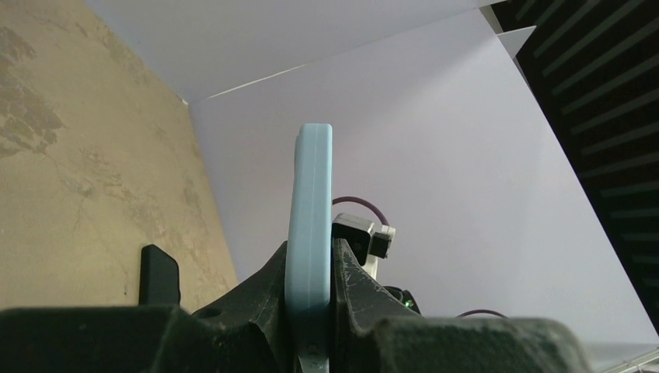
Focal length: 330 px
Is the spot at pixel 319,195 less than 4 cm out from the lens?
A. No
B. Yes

A. No

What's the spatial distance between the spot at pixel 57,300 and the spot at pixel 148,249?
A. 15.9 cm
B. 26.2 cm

A. 15.9 cm

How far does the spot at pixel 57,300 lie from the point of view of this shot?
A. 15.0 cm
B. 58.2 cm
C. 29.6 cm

C. 29.6 cm

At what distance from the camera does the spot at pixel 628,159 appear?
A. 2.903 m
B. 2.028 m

B. 2.028 m

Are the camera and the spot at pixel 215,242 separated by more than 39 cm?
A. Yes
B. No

A. Yes

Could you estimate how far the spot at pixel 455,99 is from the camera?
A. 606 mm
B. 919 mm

B. 919 mm

